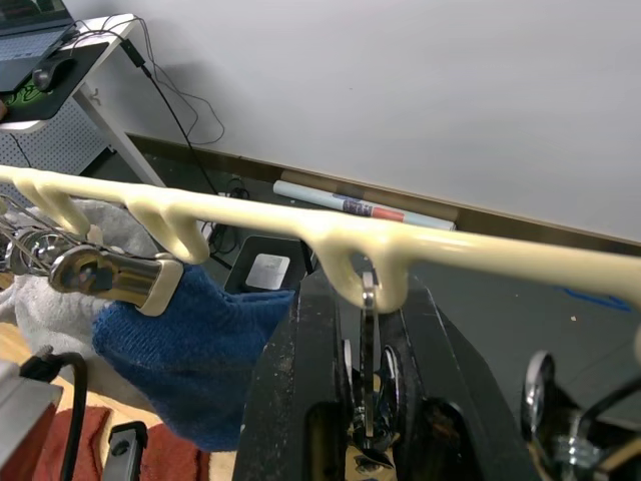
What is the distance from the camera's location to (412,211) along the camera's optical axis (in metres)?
1.163

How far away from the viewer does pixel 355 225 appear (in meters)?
0.068

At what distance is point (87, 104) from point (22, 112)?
0.135 m

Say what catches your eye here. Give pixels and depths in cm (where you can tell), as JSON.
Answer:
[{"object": "silver clip", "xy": [367, 382], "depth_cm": 7.8}, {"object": "bar", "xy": [482, 251]}, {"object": "blue sock", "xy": [190, 351]}]

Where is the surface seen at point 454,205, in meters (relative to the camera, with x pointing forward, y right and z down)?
(1.085, 0.372, -0.101)

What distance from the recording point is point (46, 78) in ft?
2.788

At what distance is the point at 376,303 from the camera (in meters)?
0.073

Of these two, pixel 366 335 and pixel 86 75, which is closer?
pixel 366 335

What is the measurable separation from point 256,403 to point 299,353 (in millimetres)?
10

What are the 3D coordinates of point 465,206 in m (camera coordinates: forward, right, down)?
(1.084, 0.403, -0.098)

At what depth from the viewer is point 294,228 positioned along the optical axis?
71mm

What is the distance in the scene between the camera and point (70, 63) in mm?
885

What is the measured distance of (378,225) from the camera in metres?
0.067

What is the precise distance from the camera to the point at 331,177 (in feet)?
4.063

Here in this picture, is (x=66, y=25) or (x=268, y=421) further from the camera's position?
(x=66, y=25)

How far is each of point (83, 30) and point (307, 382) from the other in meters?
1.206

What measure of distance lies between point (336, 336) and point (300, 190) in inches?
47.96
